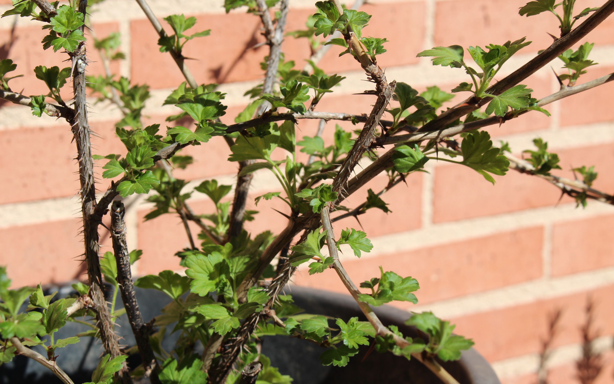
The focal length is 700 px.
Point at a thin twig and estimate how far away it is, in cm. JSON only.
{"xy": [108, 75], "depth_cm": 61.8}
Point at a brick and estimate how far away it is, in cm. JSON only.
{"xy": [449, 266], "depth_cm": 78.4}
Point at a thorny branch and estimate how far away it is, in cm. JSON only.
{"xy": [130, 291], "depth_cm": 44.0}
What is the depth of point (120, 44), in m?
0.629
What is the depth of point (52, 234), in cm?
64.8
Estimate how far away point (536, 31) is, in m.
0.735
